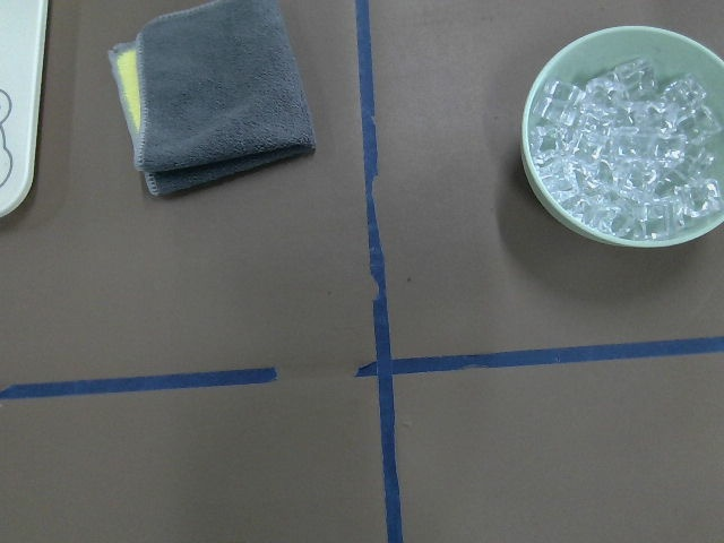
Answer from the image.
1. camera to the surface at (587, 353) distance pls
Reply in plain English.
The distance between the camera and the surface at (587, 353) comes out to 13.4 inches.
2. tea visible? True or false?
False.
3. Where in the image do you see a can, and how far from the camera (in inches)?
I'd need a view that shows the can, and this one doesn't.
